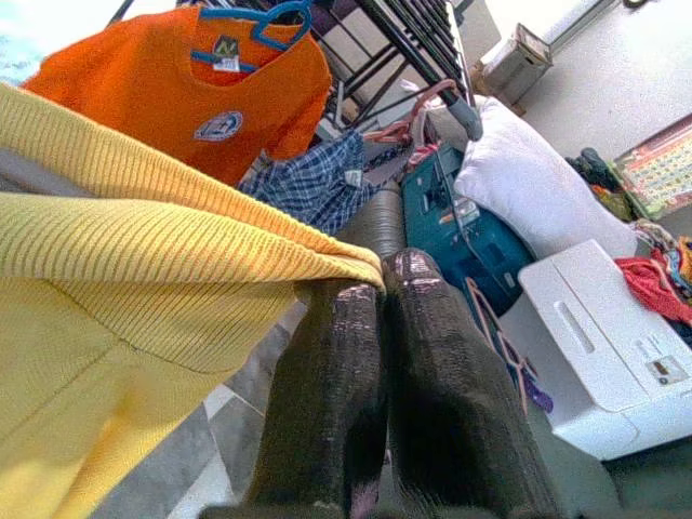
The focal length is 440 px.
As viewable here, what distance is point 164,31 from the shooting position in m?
0.407

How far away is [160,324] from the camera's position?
0.102m

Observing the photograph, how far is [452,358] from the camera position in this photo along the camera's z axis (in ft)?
0.206

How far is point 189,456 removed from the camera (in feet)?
3.067

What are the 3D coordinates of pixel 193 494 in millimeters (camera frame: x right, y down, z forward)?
(-318, 497, 894)

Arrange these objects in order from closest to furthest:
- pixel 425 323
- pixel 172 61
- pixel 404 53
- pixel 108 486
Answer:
1. pixel 425 323
2. pixel 108 486
3. pixel 172 61
4. pixel 404 53

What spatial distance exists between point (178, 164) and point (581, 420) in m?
0.984

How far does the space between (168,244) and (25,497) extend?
11.1cm

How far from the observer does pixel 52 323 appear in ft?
0.341

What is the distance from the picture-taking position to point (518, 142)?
115.9 cm

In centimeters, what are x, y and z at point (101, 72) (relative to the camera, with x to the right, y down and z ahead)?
(-23.0, -17.0, 40.5)

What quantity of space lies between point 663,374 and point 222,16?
0.945 metres

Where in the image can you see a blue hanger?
[224, 13]

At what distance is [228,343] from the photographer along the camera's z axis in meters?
0.107

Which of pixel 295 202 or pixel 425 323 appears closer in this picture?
pixel 425 323

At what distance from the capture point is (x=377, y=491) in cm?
6.3

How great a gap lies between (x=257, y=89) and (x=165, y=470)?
0.780 metres

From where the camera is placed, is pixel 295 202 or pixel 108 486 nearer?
pixel 108 486
